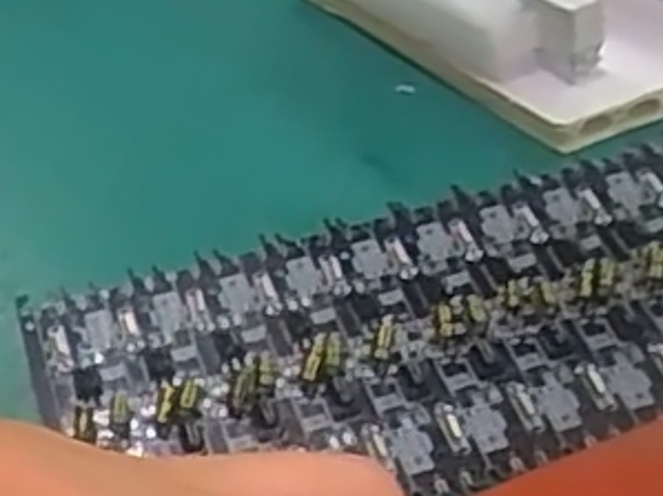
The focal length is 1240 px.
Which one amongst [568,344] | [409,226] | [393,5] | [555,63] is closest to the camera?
[568,344]

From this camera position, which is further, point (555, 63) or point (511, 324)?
point (555, 63)

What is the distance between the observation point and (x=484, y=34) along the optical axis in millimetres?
377

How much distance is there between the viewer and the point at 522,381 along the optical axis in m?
0.259

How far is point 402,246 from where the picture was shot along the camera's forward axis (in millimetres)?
284

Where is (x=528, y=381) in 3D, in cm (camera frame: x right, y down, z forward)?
(4.1, 2.8, 25.9)

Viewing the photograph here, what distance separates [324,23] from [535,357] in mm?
237

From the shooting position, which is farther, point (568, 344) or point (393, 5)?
point (393, 5)

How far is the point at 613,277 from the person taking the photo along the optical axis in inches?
10.83

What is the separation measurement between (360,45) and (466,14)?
74 millimetres

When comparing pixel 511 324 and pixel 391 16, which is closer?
pixel 511 324

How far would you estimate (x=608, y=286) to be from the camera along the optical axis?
0.274m

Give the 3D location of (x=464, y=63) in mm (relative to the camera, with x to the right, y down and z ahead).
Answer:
(42, -58, 397)

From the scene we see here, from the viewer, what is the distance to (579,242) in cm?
28.5

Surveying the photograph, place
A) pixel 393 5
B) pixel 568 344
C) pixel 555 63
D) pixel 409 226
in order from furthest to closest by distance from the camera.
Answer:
pixel 393 5 > pixel 555 63 > pixel 409 226 > pixel 568 344

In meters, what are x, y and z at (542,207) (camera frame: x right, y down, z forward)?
(0.049, -0.009, 0.292)

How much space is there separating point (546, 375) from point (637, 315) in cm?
2.5

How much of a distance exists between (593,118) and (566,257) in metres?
0.087

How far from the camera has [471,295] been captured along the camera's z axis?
27.5cm

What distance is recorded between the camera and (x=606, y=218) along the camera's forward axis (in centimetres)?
28.9

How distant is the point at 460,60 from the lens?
1.305 feet

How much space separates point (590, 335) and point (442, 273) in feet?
0.117
